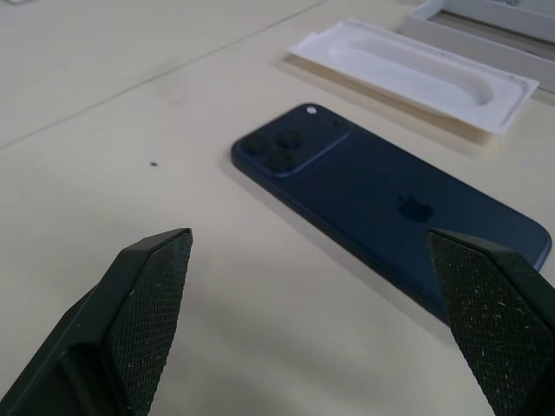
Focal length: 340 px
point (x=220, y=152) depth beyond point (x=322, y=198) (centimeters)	3
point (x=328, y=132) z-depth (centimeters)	21
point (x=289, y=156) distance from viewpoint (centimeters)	20
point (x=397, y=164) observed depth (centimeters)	20
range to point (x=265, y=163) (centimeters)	19
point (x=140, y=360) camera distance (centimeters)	7
